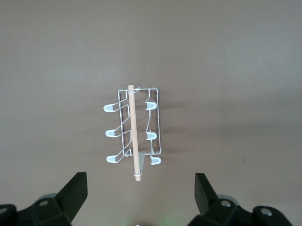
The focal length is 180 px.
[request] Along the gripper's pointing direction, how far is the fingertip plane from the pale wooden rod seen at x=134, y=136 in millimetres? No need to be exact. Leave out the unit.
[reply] 293
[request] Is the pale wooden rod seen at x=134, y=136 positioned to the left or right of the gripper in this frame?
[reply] left
